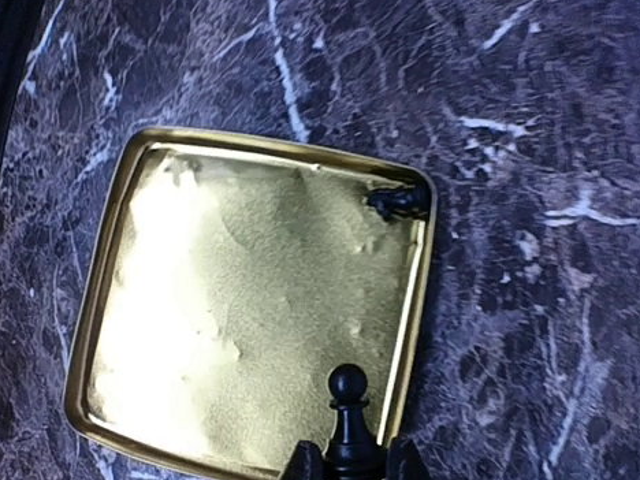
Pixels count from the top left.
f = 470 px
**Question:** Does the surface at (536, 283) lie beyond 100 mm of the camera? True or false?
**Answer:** true

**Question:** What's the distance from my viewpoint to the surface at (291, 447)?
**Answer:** 222 mm

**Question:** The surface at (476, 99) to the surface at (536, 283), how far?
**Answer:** 110 mm

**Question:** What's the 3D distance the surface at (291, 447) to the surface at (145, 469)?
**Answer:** 85 mm

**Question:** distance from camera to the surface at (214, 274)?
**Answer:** 241 mm

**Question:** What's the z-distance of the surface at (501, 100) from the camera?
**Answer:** 250 mm

